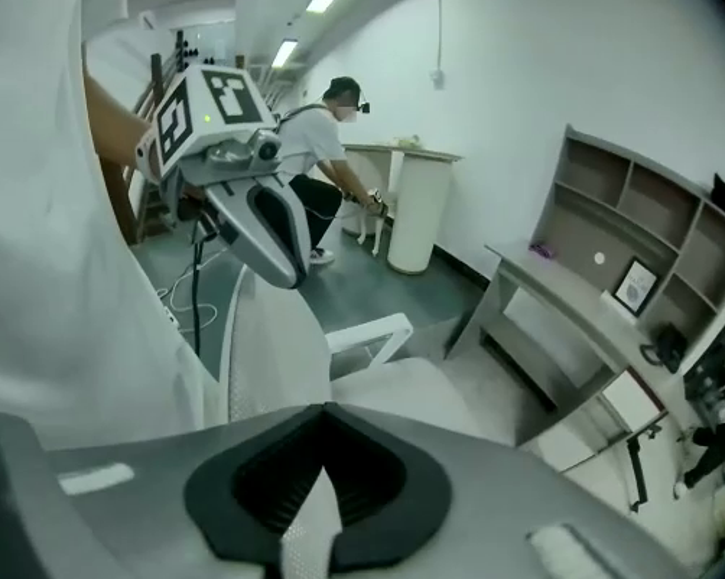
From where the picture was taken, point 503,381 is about 1.226 m away.
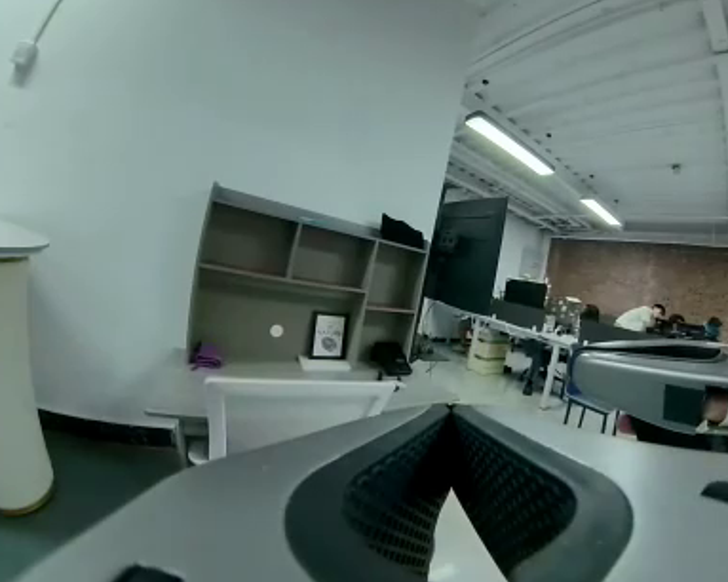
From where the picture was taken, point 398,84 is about 1.188 m away.
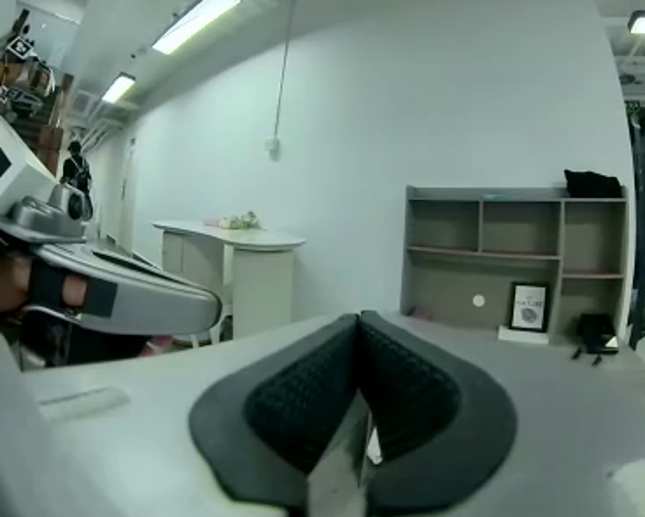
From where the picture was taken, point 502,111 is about 0.872 m away.
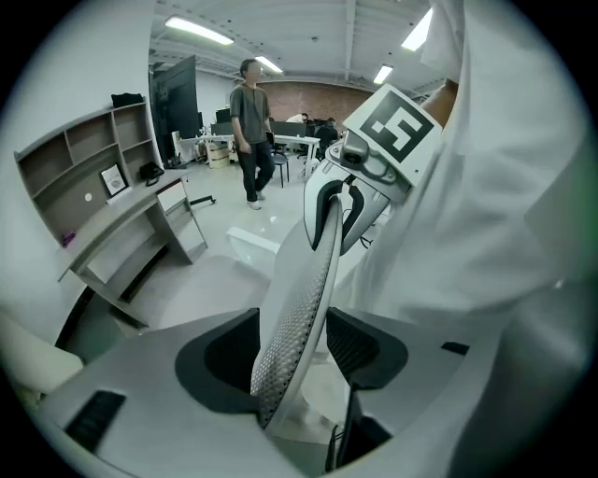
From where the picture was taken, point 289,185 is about 2.484 m away.
